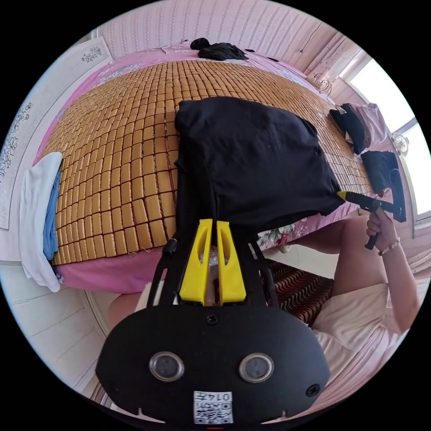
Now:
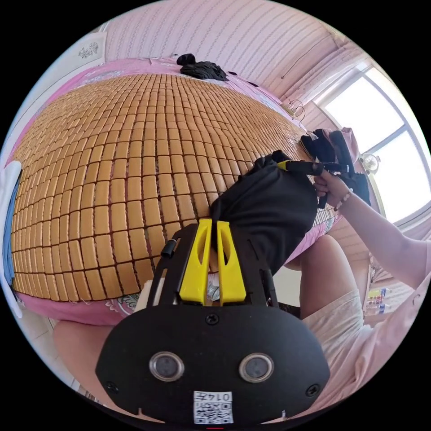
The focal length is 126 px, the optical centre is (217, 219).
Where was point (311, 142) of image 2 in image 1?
[340, 116]
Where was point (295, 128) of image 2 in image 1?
[323, 102]
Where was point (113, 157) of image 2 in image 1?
[165, 135]
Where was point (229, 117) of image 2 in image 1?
[257, 95]
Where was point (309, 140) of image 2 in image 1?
[338, 114]
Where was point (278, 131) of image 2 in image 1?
[306, 105]
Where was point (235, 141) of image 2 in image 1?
hidden
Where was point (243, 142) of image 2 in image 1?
hidden
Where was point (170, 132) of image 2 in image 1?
hidden
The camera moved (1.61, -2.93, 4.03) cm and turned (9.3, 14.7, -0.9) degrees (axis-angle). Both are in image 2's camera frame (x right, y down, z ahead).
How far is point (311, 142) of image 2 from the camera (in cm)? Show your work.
Match in image 1: (340, 116)
Lens distortion: too large to triangulate
Depth by eye: about 44.9 cm
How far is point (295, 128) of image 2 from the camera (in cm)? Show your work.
Match in image 1: (323, 102)
Lens distortion: too large to triangulate
Depth by eye: about 61.7 cm
